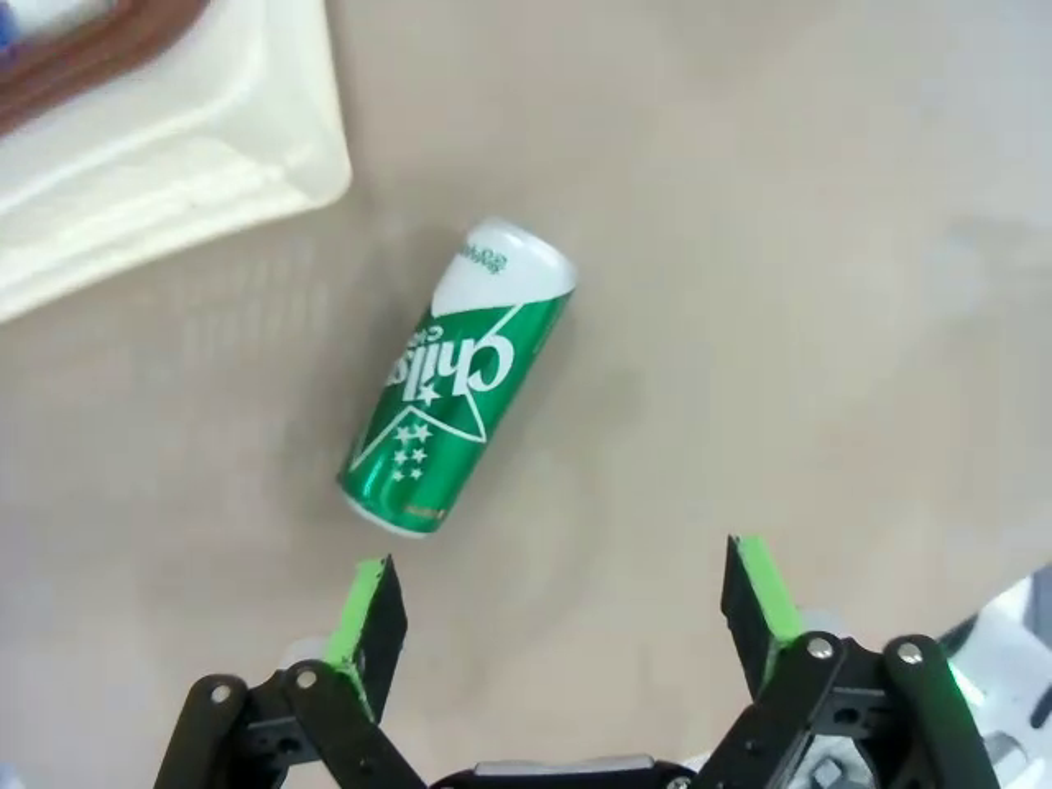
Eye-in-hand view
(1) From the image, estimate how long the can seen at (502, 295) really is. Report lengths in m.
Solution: Around 0.132 meters, longest side.
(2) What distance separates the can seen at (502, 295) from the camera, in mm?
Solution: I'd say 228 millimeters.
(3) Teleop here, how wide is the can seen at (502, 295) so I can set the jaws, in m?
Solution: 0.048 meters
